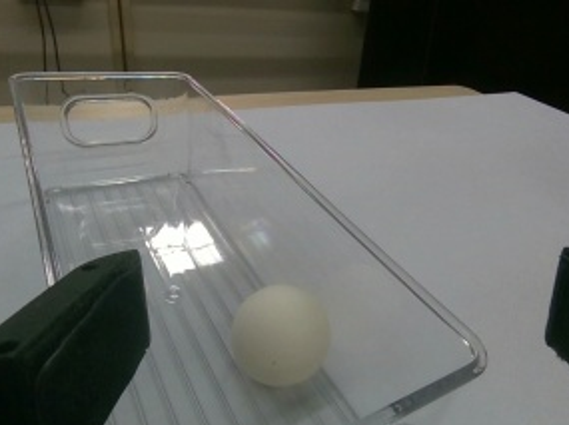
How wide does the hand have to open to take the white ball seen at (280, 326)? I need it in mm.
39 millimetres.

